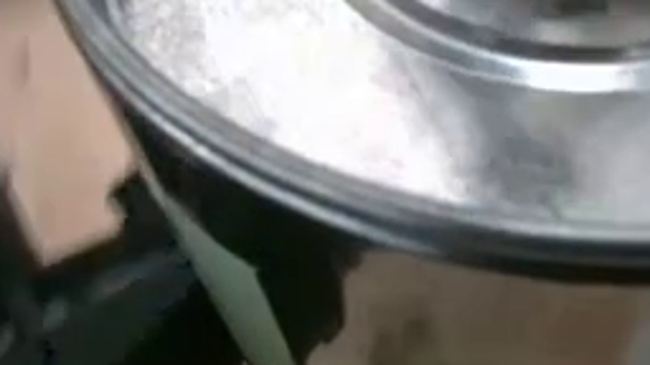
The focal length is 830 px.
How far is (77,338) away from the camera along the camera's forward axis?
81mm

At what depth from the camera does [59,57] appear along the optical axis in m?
0.47

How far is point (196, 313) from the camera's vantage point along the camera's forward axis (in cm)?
8.9

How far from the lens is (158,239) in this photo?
209 millimetres

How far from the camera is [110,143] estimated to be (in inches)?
16.15

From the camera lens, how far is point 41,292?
0.22m

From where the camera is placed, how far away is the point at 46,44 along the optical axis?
0.47m

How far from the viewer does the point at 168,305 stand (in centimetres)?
8.7

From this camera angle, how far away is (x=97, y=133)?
0.42m
